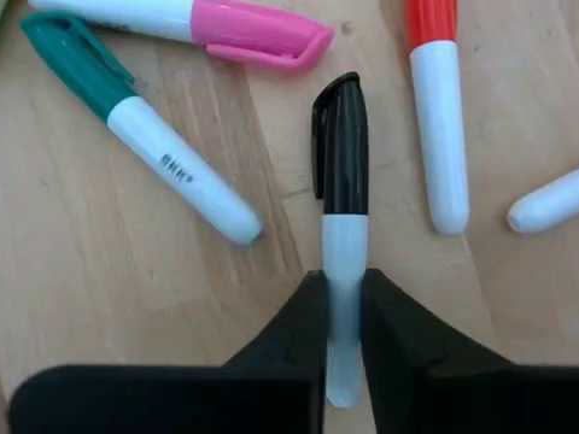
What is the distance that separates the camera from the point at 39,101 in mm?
105

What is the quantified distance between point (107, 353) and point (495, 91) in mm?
124

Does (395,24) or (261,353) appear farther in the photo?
(395,24)

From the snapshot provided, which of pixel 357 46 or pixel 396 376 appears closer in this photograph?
pixel 396 376

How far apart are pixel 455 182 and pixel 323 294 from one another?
0.137 ft

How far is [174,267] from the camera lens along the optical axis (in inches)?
4.08

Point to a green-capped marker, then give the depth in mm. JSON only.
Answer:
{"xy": [141, 133], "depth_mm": 94}

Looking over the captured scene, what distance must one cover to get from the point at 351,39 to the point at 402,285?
66 millimetres

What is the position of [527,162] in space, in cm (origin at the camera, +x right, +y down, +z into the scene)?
(6.2, -1.4, 9.9)

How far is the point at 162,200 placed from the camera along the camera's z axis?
0.104m

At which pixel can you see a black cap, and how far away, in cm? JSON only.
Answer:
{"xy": [341, 133], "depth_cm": 9.2}

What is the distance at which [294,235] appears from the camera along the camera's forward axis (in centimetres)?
10.2

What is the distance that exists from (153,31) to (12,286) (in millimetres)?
77

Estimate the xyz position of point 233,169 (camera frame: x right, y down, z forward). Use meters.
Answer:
(-0.015, -0.012, 0.102)

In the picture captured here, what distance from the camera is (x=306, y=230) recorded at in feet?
0.334

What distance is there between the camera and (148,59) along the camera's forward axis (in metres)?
0.103

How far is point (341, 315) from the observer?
0.312ft

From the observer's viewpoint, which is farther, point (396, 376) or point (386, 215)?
point (386, 215)

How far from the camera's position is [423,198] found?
10.0cm
